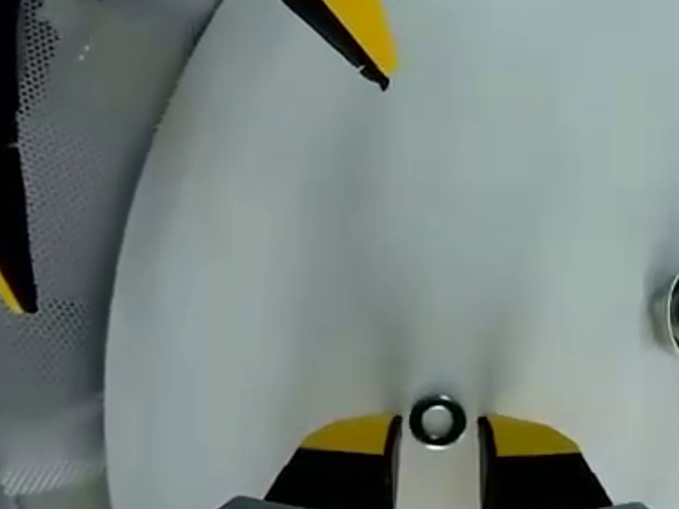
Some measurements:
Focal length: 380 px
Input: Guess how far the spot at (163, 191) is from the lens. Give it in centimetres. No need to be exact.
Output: 16
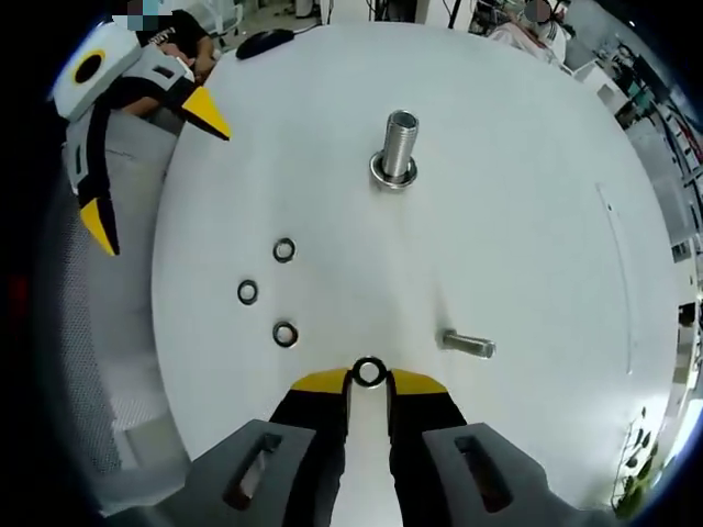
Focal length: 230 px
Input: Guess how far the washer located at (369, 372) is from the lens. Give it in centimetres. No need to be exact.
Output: 12
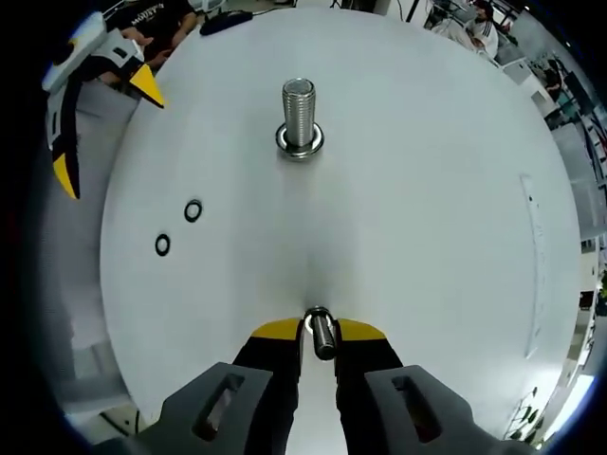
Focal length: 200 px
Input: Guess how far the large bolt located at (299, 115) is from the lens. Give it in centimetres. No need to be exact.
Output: 11
